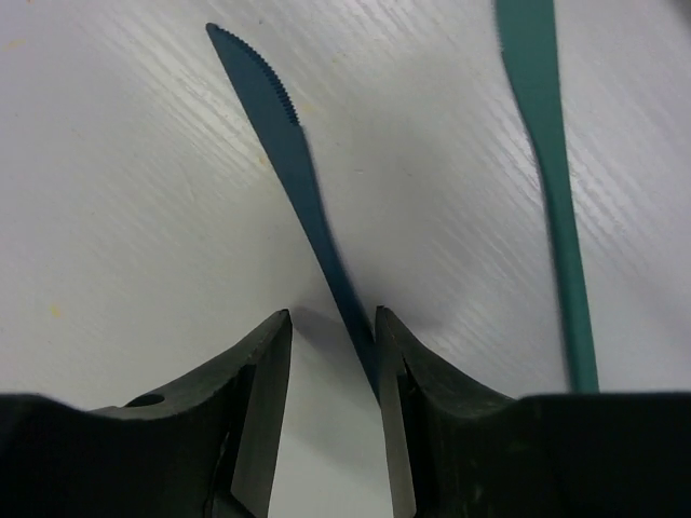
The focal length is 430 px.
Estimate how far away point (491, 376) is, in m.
0.153
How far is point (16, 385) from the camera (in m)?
0.194
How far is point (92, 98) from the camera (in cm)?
13.7
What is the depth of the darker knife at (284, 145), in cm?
13.7
